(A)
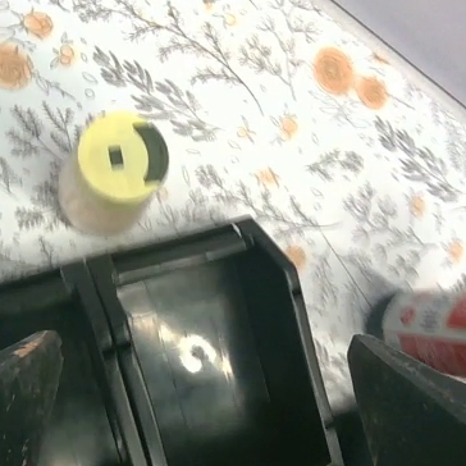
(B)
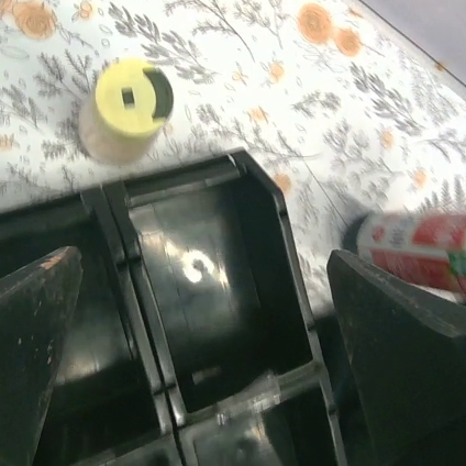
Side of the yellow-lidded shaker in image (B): left.
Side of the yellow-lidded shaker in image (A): left.
